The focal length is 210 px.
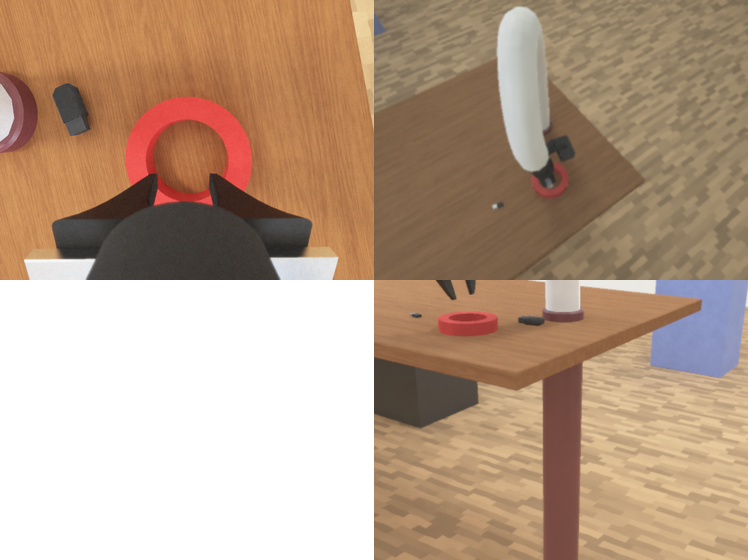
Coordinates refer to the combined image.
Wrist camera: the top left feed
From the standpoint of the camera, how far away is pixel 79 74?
0.218 m

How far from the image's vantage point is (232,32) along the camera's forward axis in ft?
0.644

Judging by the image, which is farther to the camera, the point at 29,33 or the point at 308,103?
the point at 29,33

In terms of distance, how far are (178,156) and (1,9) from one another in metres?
0.254

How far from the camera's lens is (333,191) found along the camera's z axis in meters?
0.195

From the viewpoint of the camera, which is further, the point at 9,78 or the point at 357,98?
the point at 9,78

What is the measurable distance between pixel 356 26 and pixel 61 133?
1.113 meters

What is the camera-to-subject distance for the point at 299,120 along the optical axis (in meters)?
0.194

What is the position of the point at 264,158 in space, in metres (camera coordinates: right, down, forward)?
(0.076, 0.019, 0.201)

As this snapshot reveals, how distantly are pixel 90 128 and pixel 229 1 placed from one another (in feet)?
0.619

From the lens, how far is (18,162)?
0.235 metres

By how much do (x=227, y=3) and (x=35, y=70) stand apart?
8.38 inches

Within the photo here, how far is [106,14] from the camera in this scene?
0.690ft

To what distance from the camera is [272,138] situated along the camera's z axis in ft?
0.651

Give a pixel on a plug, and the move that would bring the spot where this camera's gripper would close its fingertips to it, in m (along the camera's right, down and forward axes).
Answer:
(71,108), offset (-0.113, -0.061, 0.058)

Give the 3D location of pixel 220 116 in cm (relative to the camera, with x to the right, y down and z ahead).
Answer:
(2.9, -2.1, 17.9)

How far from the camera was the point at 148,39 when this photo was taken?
0.679 ft
